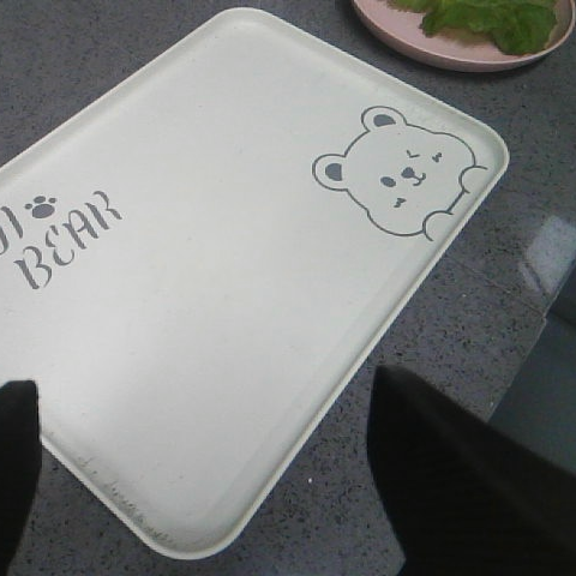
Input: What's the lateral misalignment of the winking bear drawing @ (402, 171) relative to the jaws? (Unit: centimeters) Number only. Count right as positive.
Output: +15.2
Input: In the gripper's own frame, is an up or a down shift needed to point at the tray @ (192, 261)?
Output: down
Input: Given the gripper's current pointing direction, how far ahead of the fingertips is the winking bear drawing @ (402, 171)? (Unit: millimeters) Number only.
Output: 325
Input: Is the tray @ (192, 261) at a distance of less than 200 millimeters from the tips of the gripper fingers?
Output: no
